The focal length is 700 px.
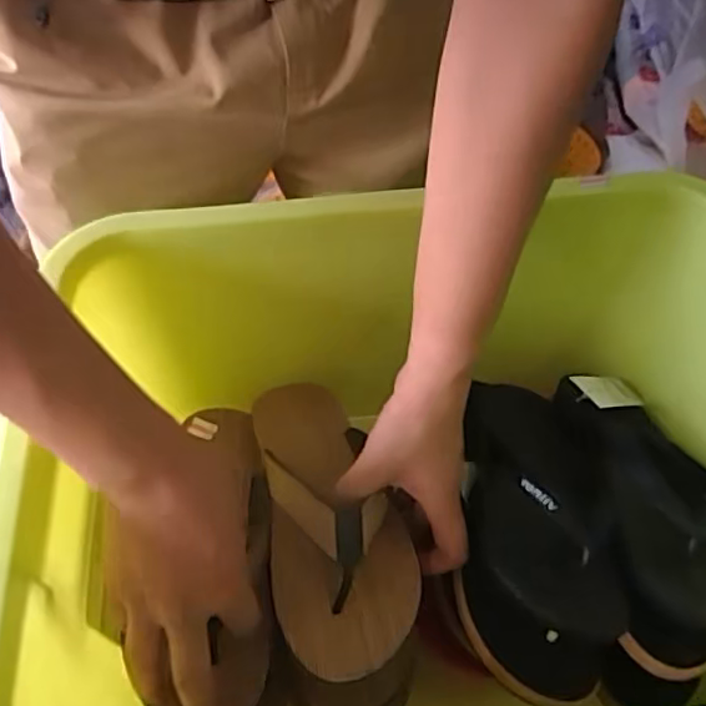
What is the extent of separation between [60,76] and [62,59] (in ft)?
0.039

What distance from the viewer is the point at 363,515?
0.474 m

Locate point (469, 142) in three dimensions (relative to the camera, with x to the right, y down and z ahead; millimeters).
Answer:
(67, -120, 401)

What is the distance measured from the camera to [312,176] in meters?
0.624

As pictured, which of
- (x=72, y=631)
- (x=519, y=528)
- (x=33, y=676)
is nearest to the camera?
(x=33, y=676)

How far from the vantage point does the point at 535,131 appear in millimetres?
377

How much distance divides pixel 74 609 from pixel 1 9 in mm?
383

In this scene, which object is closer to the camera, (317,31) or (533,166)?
(533,166)

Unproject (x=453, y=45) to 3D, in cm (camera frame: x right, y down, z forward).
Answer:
(5.7, -17.3, 39.5)

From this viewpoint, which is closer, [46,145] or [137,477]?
[137,477]

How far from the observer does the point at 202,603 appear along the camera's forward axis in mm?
397

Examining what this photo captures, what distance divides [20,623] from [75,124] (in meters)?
0.335

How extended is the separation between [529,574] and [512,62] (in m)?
0.325

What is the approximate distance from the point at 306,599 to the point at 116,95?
0.374 meters

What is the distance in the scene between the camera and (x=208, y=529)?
39.9cm

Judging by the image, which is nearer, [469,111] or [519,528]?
[469,111]

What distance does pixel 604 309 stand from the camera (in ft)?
2.134

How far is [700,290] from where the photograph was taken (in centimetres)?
52.9

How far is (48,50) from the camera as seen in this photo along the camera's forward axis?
469mm

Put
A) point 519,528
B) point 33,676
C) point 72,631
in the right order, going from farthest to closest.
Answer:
point 519,528 > point 72,631 > point 33,676

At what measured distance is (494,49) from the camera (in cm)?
37.3

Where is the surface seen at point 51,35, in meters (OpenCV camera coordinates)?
(-0.201, -0.212, 0.468)

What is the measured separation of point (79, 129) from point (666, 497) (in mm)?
491
